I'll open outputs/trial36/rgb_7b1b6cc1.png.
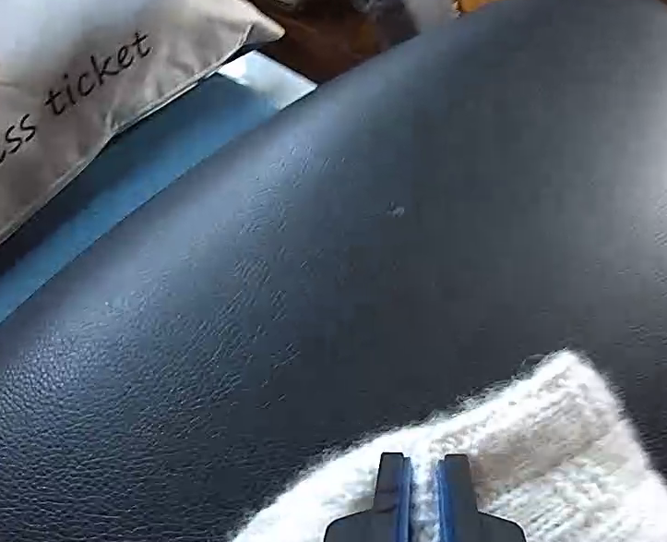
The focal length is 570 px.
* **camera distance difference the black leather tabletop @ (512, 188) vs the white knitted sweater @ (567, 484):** 6.3 centimetres
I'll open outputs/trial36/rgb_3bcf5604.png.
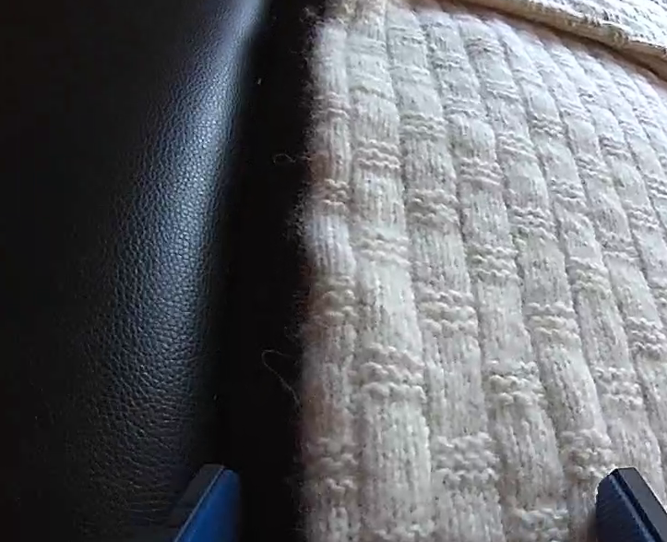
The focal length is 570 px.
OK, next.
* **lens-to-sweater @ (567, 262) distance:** 15.6 centimetres
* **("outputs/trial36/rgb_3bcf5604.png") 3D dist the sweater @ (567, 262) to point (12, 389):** 15.8 centimetres
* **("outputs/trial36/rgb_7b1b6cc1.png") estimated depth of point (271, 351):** 15.2 centimetres
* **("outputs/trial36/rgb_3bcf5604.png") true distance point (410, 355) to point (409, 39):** 14.8 centimetres
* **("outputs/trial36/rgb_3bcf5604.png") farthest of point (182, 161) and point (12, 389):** point (182, 161)
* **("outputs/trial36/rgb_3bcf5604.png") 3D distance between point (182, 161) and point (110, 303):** 6.0 centimetres
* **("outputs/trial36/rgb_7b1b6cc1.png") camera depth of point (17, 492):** 12.1 centimetres
